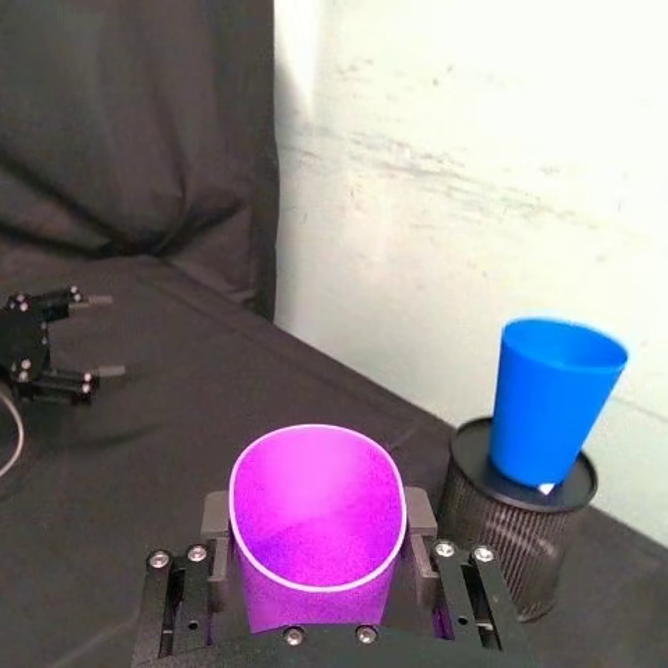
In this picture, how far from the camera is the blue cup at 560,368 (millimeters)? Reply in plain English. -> From where the picture was taken, the blue cup at 560,368 is about 269 mm away.
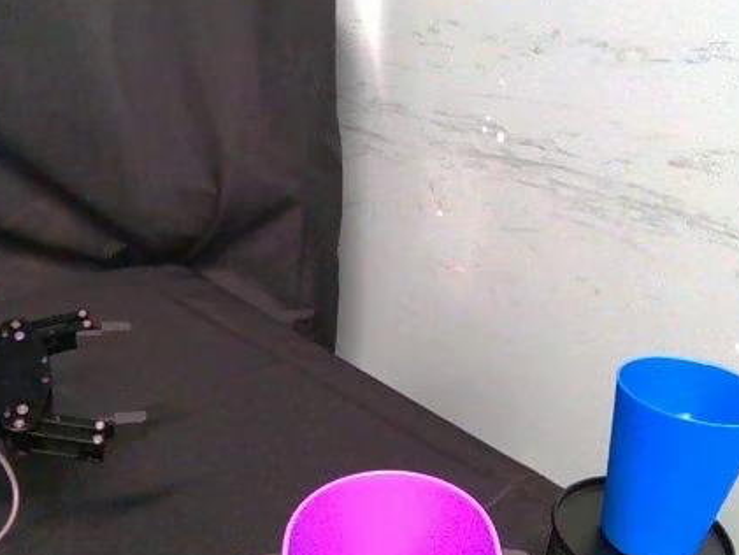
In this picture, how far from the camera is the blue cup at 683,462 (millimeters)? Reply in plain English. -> From where the picture was taken, the blue cup at 683,462 is about 282 mm away.
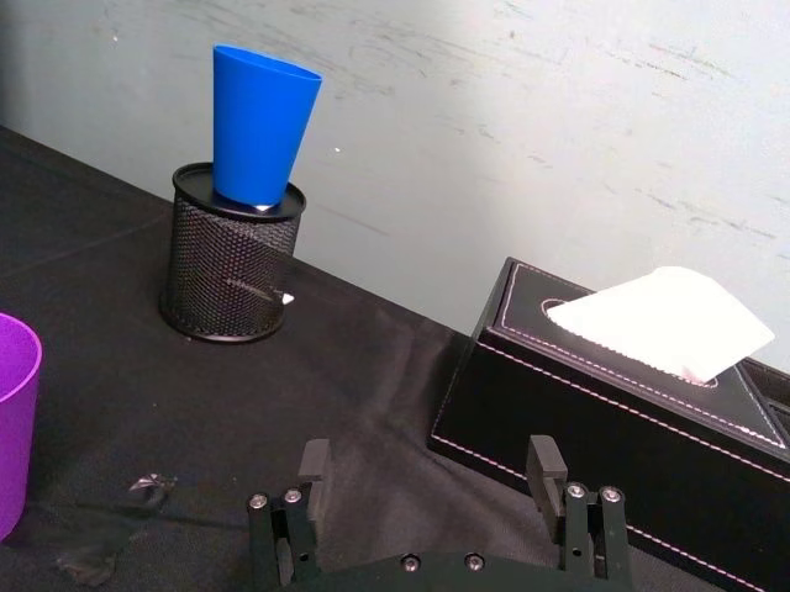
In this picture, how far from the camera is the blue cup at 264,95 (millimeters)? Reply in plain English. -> From where the picture was taken, the blue cup at 264,95 is about 264 mm away.
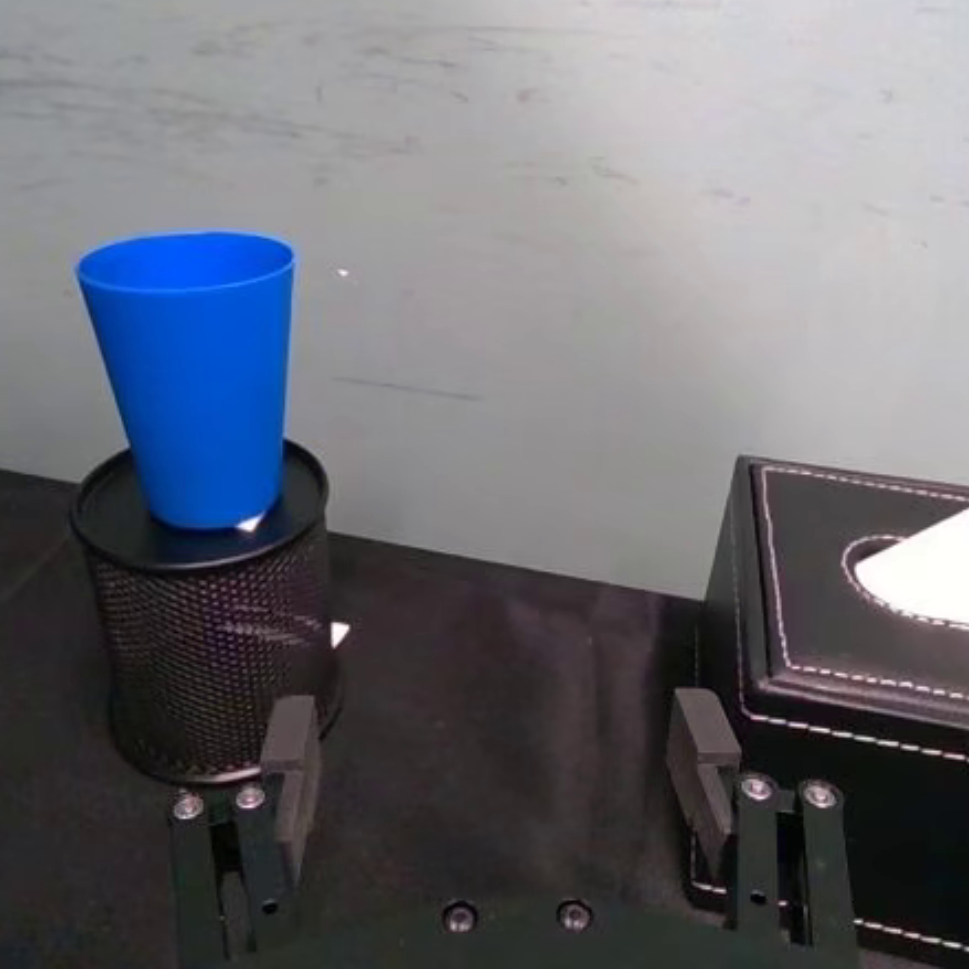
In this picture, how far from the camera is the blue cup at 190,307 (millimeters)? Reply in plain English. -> From where the picture was taken, the blue cup at 190,307 is about 231 mm away.
